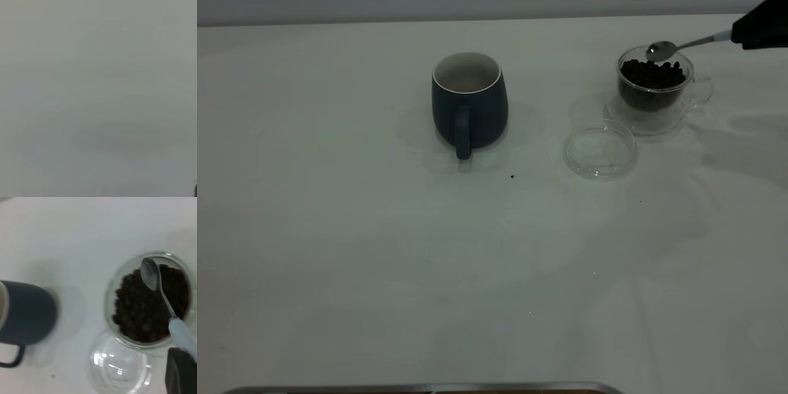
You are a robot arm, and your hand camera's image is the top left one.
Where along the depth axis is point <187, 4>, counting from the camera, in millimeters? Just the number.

528

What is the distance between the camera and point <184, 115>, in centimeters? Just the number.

45.9

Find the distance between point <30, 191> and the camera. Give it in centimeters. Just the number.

42.7

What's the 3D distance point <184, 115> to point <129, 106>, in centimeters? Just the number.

6.3

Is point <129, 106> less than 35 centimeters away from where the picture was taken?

Nope

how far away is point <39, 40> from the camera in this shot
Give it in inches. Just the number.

20.1

